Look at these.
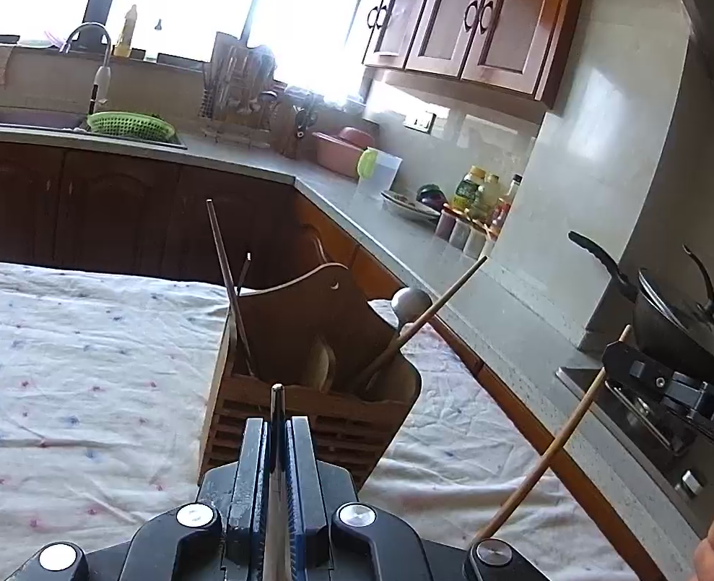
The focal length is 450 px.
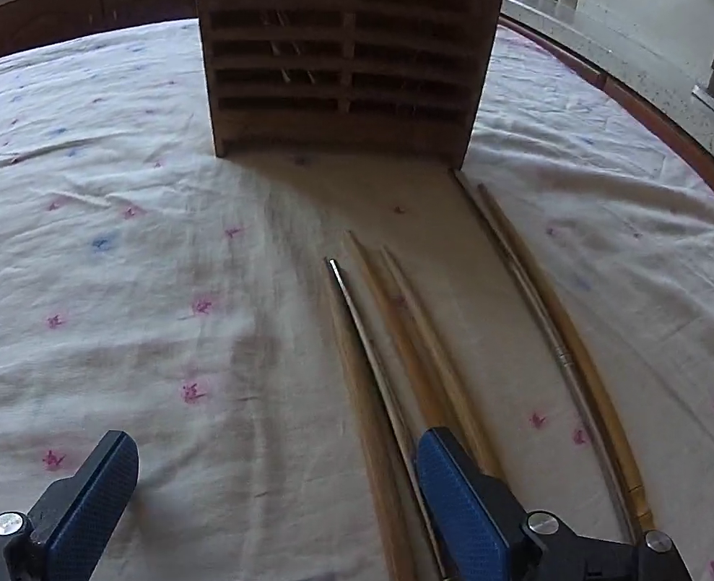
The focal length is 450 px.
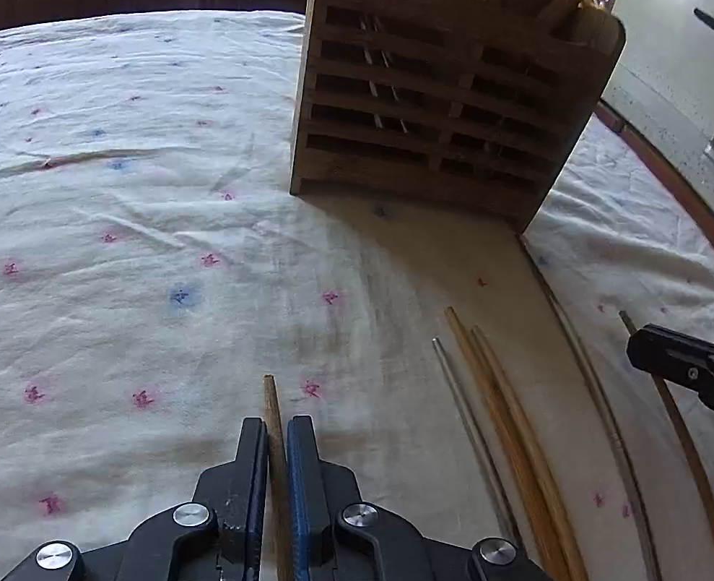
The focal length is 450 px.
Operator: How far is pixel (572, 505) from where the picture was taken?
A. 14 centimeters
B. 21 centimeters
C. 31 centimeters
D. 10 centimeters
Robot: A. 14 centimeters
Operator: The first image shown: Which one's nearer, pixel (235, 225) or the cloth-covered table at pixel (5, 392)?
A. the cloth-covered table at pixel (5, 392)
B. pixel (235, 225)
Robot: A. the cloth-covered table at pixel (5, 392)
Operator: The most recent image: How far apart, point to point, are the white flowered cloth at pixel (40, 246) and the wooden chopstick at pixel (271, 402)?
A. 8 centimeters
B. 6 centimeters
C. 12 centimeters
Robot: C. 12 centimeters
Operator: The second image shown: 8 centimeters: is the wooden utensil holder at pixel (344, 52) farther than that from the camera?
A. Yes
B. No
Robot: A. Yes
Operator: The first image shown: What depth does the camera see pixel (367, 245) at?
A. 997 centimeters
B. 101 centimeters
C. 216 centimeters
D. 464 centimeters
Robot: B. 101 centimeters
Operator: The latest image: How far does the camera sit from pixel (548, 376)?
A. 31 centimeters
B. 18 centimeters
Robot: B. 18 centimeters
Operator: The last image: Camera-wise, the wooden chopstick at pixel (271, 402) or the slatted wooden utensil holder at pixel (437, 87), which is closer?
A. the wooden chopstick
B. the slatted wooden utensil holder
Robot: A. the wooden chopstick
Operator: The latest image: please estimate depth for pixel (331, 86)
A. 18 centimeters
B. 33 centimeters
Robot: A. 18 centimeters
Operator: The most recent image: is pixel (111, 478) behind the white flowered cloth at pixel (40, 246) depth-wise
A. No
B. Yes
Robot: A. No
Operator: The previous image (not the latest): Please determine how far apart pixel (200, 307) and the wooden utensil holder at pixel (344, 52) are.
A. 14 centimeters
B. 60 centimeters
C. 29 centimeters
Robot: A. 14 centimeters
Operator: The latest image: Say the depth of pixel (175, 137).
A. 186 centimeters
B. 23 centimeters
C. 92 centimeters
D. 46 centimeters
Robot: B. 23 centimeters
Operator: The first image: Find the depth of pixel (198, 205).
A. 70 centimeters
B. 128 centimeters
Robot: B. 128 centimeters
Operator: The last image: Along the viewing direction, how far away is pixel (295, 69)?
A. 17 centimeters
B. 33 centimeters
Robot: B. 33 centimeters
